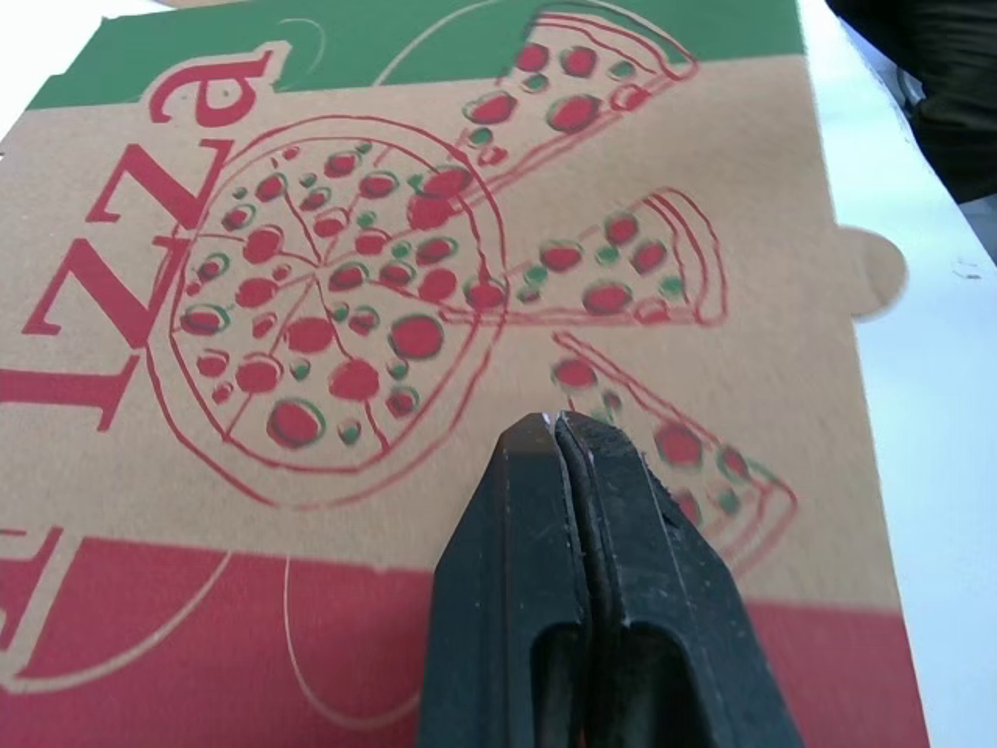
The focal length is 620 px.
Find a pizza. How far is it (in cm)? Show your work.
Pixel: (728, 494)
Endpoints: (561, 332), (773, 541)
Span in the image = sqrt((773 - 561)^2 + (541 - 332)^2) = 298 px
True span: about 4.9 cm
Distance = focal length * true span / span in the image = 620 * 4.9 / 298 = 10.2 cm
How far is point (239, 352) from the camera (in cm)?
12.3
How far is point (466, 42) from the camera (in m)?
0.159
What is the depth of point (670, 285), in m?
0.115
